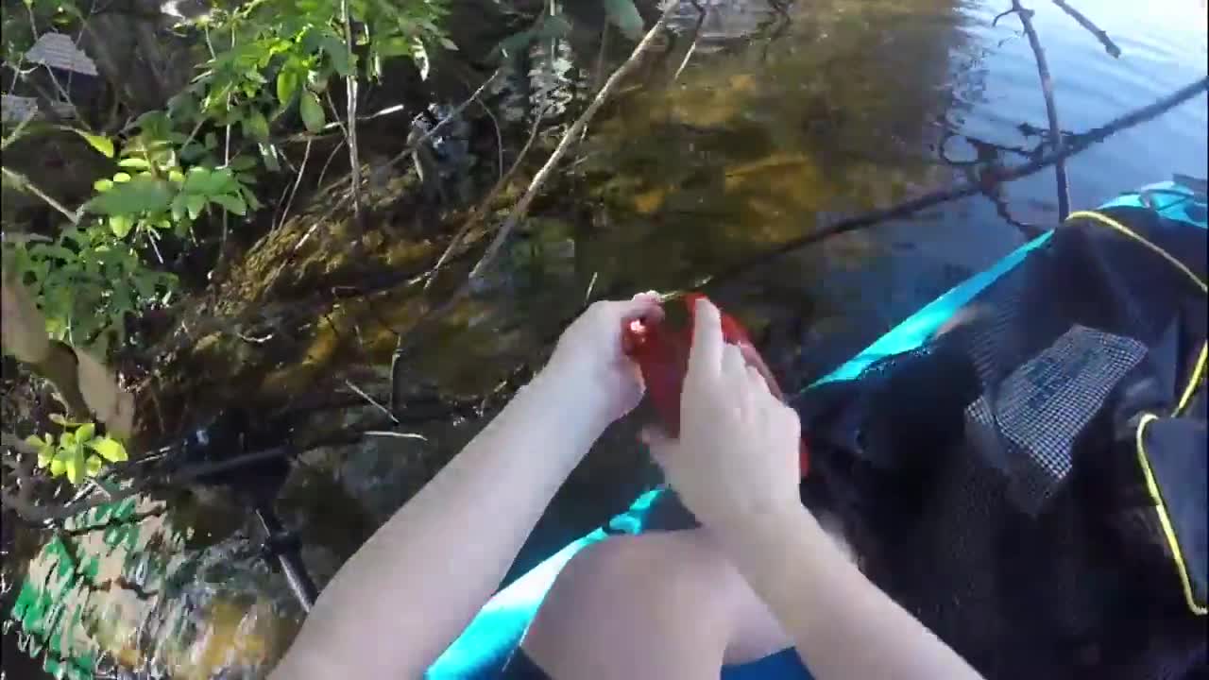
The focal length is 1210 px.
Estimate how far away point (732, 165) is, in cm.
185.2
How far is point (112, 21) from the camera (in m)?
1.075
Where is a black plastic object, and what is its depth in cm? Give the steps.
Position in the image: (253, 482)
Edges: (216, 416), (314, 603)
Apparent size = √((314 - 216)² + (603 - 416)²) = 211 px
True size ≈ 23.2 cm
Depth = focal length × true size / apparent size = 1210 × 23.2 / 211 = 133.0 cm
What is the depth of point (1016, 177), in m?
1.571
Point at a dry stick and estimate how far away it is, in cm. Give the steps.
Position in the image: (530, 194)
Edges: (394, 363), (674, 5)
Apparent size = √((674 - 394)² + (363 - 5)²) = 454 px
True size ≈ 56.1 cm
Depth = focal length × true size / apparent size = 1210 × 56.1 / 454 = 149.5 cm
